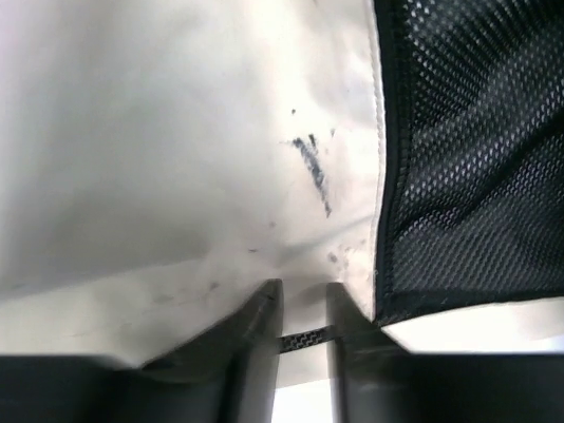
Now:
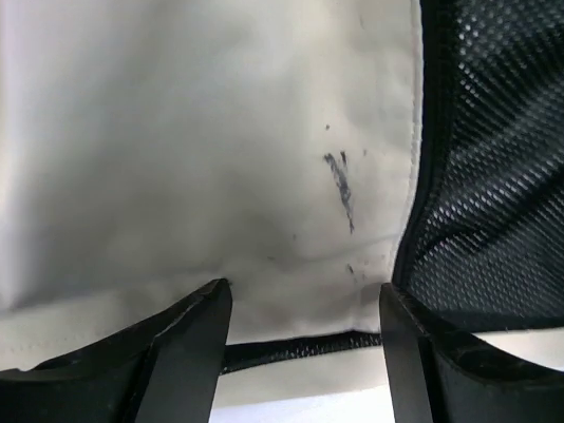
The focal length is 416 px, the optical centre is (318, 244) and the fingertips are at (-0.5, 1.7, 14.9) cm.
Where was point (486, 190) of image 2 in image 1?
[454, 166]
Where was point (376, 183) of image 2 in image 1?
[347, 163]
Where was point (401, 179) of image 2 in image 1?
[371, 156]
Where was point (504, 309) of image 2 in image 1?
[481, 284]
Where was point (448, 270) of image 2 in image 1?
[425, 249]
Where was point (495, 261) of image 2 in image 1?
[470, 236]
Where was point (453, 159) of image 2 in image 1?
[420, 138]
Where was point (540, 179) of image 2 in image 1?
[504, 154]
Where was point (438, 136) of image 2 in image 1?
[401, 108]
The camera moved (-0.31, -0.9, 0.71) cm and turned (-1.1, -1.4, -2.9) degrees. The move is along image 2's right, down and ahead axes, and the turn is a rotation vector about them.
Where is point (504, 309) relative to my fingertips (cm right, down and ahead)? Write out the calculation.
Match in image 1: (481, 284)
Lens distortion: small
Corrected for the turn = (481, 284) rotated by (1.1, 1.4, 2.9) degrees = (490, 285)
Parallax in y = 285 - 309 = -24 px
Pixels from centre = 285 - 244 = 41 px
Depth = (focal length * move down - pixels from centre * move ahead) / parallax = (416 * (-0.9) - 41 * 0.71) / (-24) = (-374.4 - 29.11) / (-24) = -403.51 / (-24) = 16.8 cm
Right of the camera = (x - centre x) * depth / focal length = (504 - 318) * 16.8 / 416 = 7.5 cm
Down from the camera = (y - centre y) * depth / focal length = (309 - 244) * 16.8 / 416 = 2.6 cm
Offset = (right, down, depth) - fingertips = (7.5, 2.6, 16.8) - (-0.5, 1.7, 14.9) = (8.0, 0.9, 1.9) cm
Between the fingers? no
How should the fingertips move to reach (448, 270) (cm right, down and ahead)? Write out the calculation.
Match in image 1: (425, 249)
Lens distortion: small
Corrected for the turn = (425, 249) rotated by (1.1, 1.4, 2.9) degrees = (436, 247)
Parallax in y = 247 - 270 = -23 px
Pixels from centre = 247 - 244 = 3 px
Depth = (focal length * move down - pixels from centre * move ahead) / parallax = (416 * (-0.9) - 3 * 0.71) / (-23) = (-374.4 - 2.13) / (-23) = -376.53 / (-23) = 16.4 cm
Right of the camera = (x - centre x) * depth / focal length = (448 - 318) * 16.4 / 416 = 5.1 cm
Down from the camera = (y - centre y) * depth / focal length = (270 - 244) * 16.4 / 416 = 1.0 cm
Offset = (right, down, depth) - fingertips = (5.1, 1.0, 16.4) - (-0.5, 1.7, 14.9) = (5.6, -0.7, 1.5) cm
Between the fingers? no
